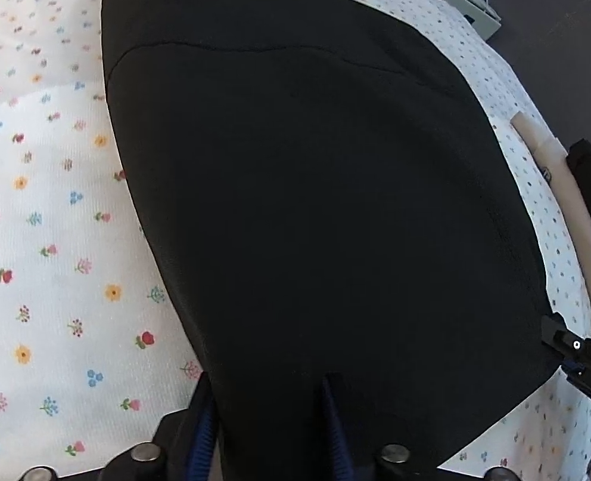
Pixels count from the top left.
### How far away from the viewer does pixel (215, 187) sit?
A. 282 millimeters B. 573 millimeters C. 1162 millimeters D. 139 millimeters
D.

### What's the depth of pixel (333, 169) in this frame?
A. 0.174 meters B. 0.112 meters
A.

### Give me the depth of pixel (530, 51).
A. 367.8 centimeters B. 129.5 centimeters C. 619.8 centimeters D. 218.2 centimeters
B.

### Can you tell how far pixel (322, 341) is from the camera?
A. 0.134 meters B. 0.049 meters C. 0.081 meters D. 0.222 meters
A.

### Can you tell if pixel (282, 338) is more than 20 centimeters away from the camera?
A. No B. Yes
A.

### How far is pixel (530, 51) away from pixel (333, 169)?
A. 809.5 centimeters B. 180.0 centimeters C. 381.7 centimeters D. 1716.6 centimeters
B.

